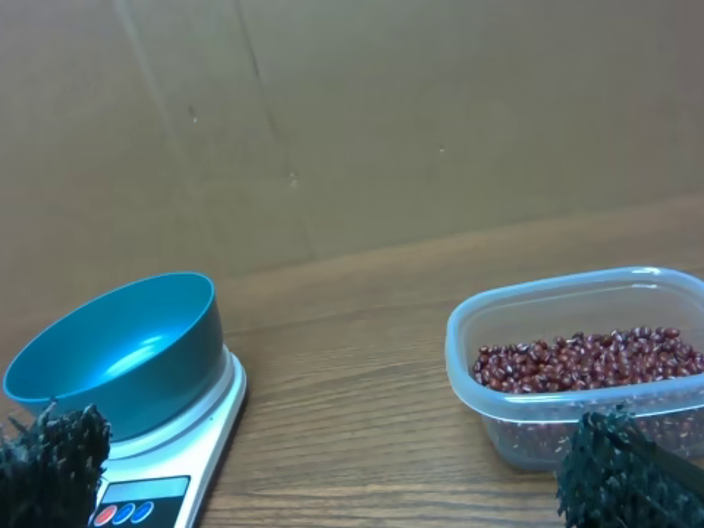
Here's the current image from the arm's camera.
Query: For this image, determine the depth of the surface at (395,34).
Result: 523 millimetres
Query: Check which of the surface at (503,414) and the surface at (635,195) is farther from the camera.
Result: the surface at (635,195)
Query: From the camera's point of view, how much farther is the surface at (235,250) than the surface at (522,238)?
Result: 114 millimetres
